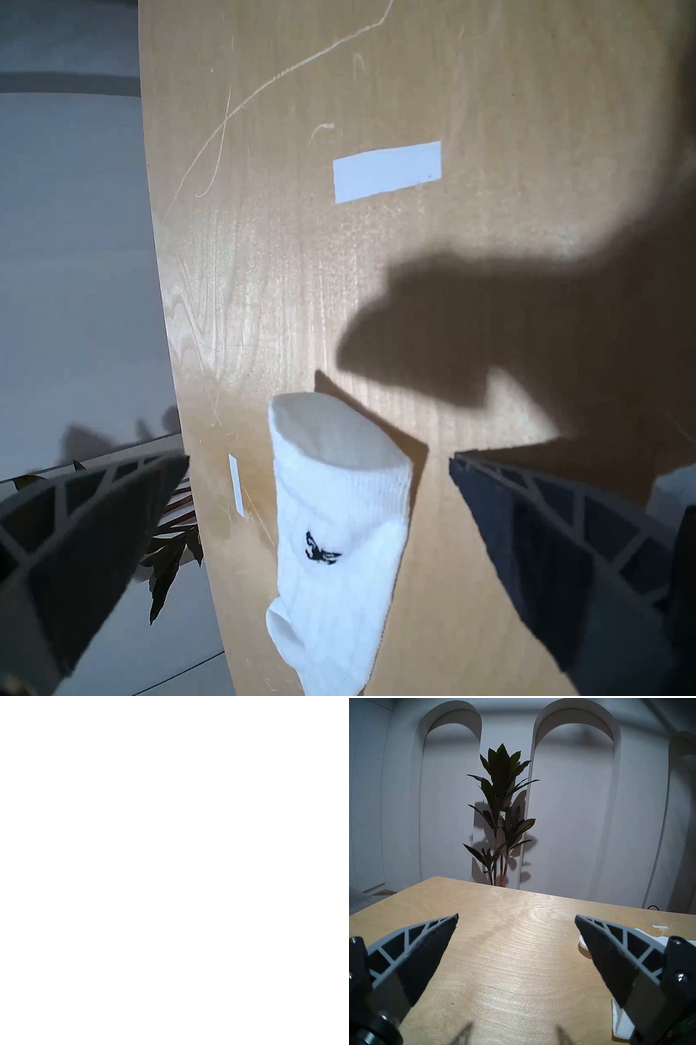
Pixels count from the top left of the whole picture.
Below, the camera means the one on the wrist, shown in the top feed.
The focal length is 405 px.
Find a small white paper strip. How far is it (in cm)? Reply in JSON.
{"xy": [385, 171], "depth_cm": 12.0}
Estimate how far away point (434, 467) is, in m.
0.127
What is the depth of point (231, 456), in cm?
26.1
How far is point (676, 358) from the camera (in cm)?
7.0
